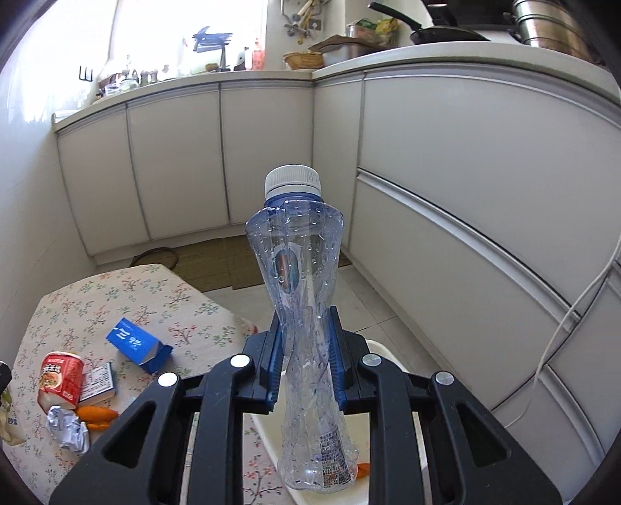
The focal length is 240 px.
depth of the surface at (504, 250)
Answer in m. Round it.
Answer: 0.32 m.
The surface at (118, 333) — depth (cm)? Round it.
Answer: 29 cm.
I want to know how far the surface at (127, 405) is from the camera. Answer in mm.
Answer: 225 mm.
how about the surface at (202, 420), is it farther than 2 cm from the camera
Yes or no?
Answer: Yes.
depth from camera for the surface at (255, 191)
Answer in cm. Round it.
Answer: 104 cm.
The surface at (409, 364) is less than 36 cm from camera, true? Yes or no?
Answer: No.
